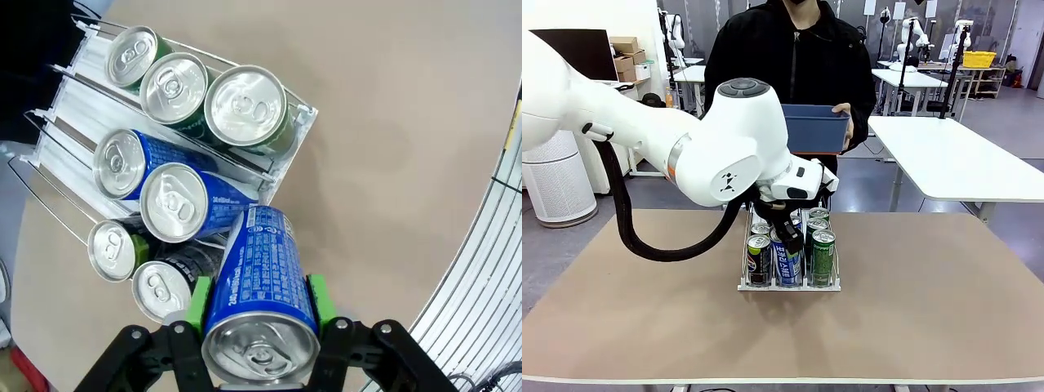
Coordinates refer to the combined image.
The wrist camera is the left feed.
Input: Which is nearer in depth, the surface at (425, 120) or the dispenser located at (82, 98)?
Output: surface at (425, 120)
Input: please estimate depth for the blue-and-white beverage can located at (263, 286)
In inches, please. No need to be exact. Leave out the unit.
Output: 4
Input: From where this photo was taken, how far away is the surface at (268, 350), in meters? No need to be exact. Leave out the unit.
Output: 0.10
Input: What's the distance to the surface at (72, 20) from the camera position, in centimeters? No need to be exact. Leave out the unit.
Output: 32
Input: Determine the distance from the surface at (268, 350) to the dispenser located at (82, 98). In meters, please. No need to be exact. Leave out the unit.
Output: 0.42
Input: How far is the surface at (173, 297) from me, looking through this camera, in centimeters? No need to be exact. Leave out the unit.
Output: 21
